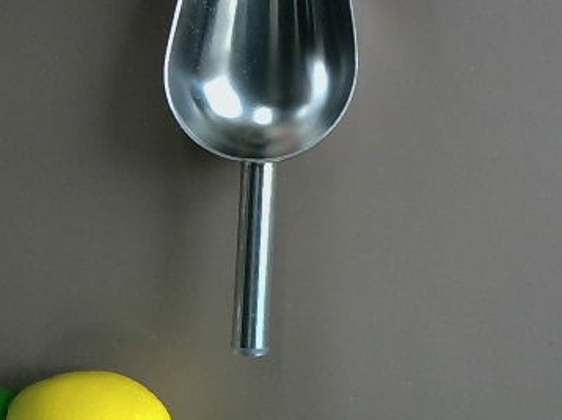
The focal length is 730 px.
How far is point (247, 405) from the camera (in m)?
0.41
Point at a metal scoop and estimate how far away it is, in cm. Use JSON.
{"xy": [259, 65], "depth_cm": 38.5}
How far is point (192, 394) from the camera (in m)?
0.41
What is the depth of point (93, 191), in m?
0.41
